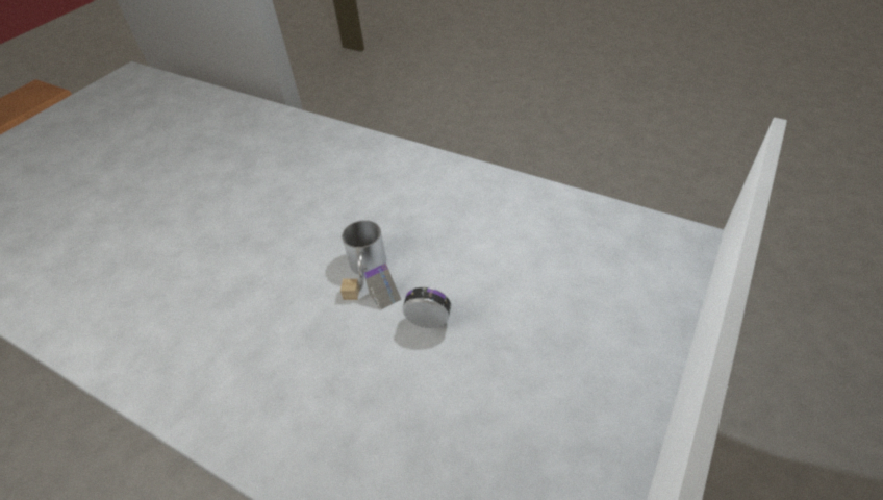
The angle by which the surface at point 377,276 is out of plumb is 40°.
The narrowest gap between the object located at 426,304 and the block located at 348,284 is 107 mm.
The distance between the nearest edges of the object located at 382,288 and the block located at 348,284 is 19 mm.
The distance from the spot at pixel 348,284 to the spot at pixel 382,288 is 68 mm.
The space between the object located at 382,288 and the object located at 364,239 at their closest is 11 mm.
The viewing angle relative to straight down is 43°.
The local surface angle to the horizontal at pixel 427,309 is 90°.
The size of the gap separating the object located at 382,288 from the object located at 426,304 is 44 mm.
